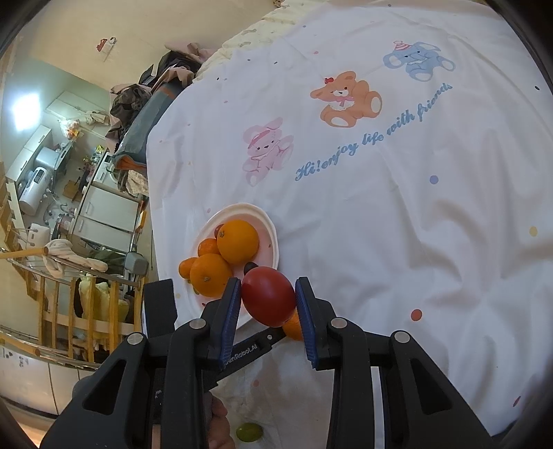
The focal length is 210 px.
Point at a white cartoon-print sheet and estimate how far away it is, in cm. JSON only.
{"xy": [380, 207], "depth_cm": 20.5}
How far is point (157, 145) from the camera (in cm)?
52.7
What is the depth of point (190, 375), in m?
0.05
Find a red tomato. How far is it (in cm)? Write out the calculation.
Location: (269, 296)
Endpoints: (249, 314), (286, 277)
Apparent size = √((286 − 249)² + (314 − 277)²) = 52 px
True size ≈ 3.0 cm
Depth = focal length × true size / apparent size = 210 × 3.0 / 52 = 12.1 cm
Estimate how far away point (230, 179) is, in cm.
39.5
